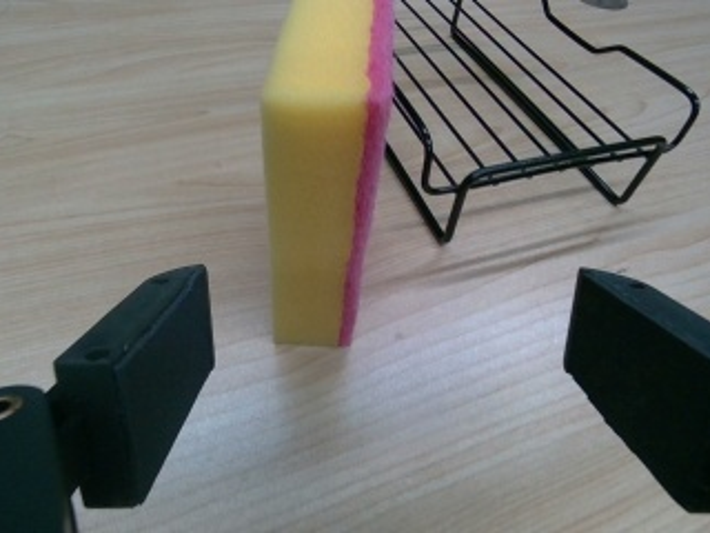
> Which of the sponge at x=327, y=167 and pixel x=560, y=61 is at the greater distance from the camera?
pixel x=560, y=61
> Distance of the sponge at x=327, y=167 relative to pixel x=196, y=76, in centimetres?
around 22.3 cm
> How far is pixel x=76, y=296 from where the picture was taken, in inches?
around 7.6 in
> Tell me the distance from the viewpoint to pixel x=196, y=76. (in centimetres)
around 30.0 cm
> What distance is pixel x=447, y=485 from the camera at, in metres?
around 0.164 m
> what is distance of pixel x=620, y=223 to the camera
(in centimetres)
around 25.4 cm
